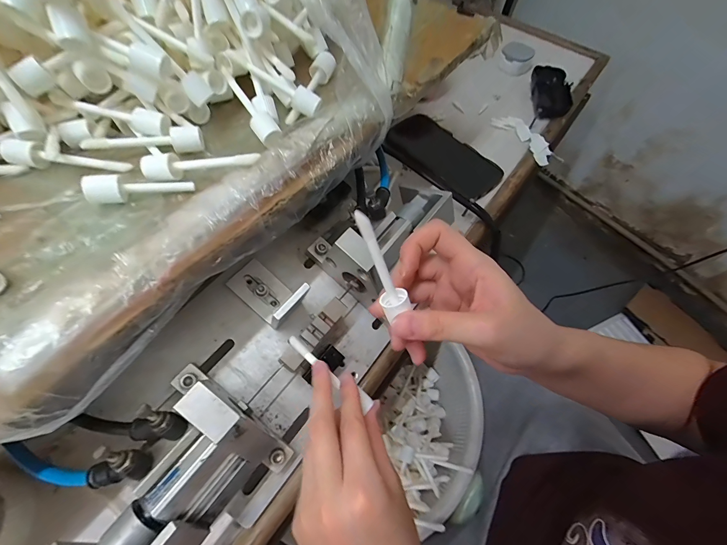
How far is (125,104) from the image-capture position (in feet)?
0.861

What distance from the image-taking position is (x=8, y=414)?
15.4 centimetres

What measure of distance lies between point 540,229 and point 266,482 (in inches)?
52.54

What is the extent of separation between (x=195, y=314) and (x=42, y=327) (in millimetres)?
122

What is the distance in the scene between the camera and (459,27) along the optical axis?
0.348 metres

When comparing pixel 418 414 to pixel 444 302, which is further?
pixel 418 414

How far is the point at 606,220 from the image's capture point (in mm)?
1286

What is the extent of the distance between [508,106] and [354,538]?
1.995 feet

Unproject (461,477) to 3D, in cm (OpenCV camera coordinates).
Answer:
(12.7, 26.7, 42.7)

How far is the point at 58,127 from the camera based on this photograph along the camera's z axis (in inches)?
9.68

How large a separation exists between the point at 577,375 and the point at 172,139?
1.125 ft

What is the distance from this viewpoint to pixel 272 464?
25.5cm

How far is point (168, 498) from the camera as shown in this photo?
19.3 cm

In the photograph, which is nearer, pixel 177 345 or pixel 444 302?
pixel 444 302

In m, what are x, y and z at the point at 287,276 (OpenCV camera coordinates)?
(-0.072, 0.004, 0.313)

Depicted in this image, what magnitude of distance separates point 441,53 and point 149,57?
256 millimetres

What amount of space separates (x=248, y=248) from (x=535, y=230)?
1.328 m

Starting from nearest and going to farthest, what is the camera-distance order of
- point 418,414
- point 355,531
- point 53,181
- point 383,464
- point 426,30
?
point 355,531
point 383,464
point 53,181
point 426,30
point 418,414

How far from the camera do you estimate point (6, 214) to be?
0.728 feet

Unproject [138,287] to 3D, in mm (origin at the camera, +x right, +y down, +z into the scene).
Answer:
(-125, 8, 182)

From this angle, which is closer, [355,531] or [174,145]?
[355,531]

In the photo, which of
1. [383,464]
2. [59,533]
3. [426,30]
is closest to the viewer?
[383,464]

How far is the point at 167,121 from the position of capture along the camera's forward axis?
0.847ft
